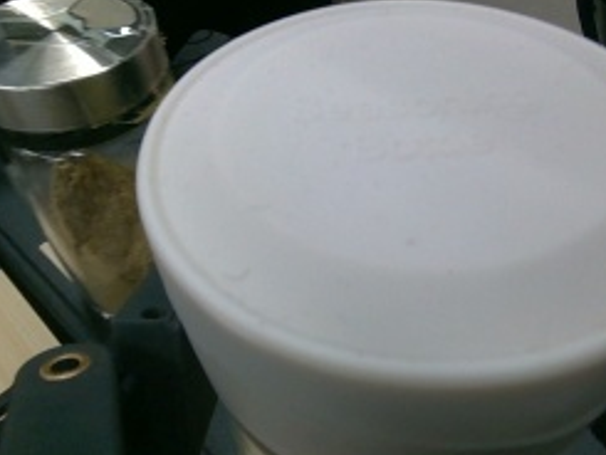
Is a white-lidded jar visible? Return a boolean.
True
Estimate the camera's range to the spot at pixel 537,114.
Around 64 millimetres.
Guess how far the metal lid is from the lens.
Around 186 millimetres.
